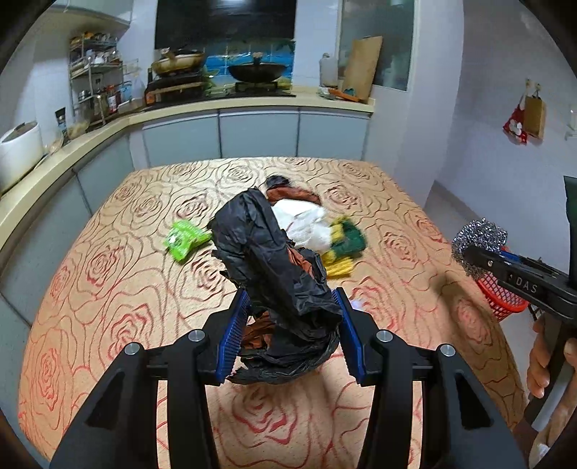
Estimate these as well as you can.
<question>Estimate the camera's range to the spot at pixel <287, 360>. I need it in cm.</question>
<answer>9.5 cm</answer>
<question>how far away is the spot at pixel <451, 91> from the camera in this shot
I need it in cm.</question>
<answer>64.0 cm</answer>
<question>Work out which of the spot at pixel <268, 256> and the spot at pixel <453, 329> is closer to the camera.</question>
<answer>the spot at pixel <268, 256></answer>
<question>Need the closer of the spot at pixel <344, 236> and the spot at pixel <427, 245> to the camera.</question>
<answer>the spot at pixel <344, 236></answer>
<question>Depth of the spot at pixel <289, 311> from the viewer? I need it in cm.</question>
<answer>9.2 cm</answer>
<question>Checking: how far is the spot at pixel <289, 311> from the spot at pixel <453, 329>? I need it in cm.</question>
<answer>22.7 cm</answer>
